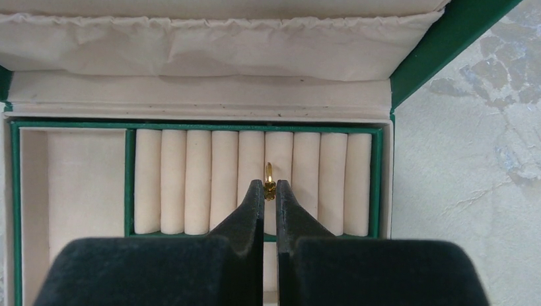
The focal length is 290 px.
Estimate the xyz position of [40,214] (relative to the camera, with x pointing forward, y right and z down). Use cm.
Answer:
(17.8, -14.3, 3.9)

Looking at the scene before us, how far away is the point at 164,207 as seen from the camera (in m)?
0.171

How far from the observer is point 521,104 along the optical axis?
0.740 feet

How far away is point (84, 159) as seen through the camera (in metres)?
0.184

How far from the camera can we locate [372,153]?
172 mm

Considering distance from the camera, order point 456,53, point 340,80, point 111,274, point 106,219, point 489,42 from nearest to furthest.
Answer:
point 111,274
point 456,53
point 340,80
point 106,219
point 489,42

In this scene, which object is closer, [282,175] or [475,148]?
[282,175]

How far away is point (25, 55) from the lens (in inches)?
5.45

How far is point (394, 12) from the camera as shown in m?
0.113

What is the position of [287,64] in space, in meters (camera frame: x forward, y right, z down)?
(0.142, 0.008, -0.044)

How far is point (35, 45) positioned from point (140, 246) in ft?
0.476

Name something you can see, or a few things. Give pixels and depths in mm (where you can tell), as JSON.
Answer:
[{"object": "green box", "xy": [460, 33], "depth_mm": 107}, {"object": "gold ring", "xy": [269, 173]}, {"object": "ring rolls", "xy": [199, 181]}]

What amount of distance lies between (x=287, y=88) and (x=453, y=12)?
8.4 centimetres

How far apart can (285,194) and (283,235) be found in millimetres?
40

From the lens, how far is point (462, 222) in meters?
0.228

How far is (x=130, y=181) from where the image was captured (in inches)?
6.63

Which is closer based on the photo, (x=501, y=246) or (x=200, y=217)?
(x=200, y=217)

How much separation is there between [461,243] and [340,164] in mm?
144
